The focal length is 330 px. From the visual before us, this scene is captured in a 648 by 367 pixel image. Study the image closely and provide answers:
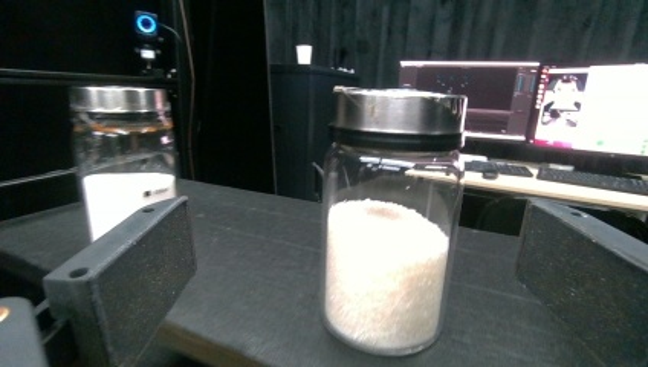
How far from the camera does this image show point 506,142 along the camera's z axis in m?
1.72

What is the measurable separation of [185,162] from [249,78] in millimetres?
474

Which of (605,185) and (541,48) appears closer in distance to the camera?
(605,185)

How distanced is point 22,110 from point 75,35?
1.064 feet

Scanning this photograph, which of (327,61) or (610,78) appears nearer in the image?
(610,78)

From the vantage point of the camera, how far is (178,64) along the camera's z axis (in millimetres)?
1354

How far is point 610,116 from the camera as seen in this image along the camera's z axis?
55.99 inches

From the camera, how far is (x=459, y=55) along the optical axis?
1918mm

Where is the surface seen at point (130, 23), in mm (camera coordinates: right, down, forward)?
(-781, -647, 1336)

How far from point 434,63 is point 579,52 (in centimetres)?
69.9

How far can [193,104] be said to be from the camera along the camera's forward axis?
1.42 metres

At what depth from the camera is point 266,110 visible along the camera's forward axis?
5.113ft

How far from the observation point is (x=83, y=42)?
1.20m

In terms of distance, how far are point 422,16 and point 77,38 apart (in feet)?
5.70

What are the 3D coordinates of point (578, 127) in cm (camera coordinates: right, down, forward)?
(116.0, -25.3, 150.0)

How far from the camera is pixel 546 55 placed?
1725 mm

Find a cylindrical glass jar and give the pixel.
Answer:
[392, 222]

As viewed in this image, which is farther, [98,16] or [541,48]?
[541,48]
